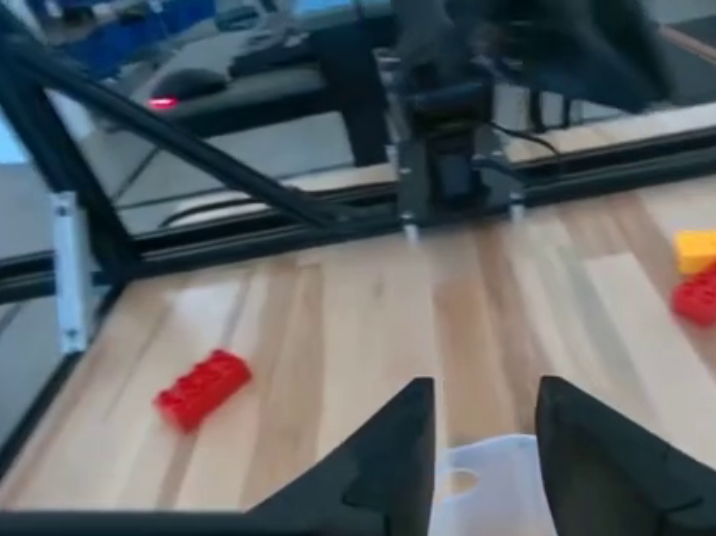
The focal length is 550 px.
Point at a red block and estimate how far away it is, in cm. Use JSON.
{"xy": [202, 389], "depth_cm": 39.9}
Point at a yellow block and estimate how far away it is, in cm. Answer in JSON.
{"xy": [704, 246], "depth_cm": 43.0}
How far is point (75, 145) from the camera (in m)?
0.50
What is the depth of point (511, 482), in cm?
31.7
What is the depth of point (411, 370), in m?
0.40
